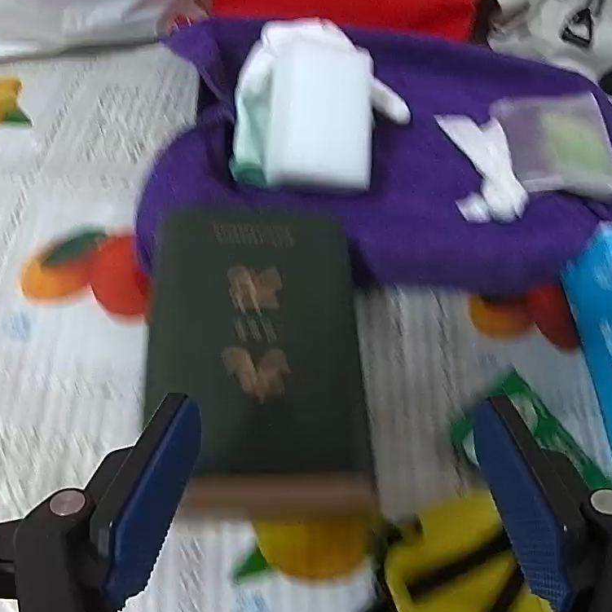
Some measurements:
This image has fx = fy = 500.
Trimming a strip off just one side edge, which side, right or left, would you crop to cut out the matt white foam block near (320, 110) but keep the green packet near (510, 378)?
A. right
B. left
B
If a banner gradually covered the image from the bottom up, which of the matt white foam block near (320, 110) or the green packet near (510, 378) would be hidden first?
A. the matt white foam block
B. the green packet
B
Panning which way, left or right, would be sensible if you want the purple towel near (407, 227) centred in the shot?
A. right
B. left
A
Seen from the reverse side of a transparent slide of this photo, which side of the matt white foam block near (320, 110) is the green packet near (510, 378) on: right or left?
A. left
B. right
A
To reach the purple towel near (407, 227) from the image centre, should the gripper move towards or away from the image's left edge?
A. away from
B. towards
A
